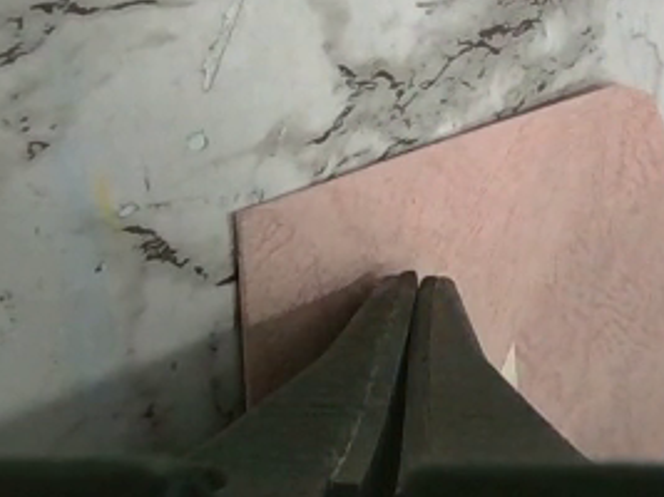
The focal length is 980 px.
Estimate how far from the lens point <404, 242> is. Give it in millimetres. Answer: Point <404, 242> sits about 153mm away.
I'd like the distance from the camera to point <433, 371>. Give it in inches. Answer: It's roughly 4in from the lens.
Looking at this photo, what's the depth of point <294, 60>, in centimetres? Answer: I'd say 13cm.
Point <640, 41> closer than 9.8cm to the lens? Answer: Nope.
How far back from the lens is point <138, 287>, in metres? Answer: I'd estimate 0.11m.
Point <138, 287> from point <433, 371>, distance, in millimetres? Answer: Around 35mm.
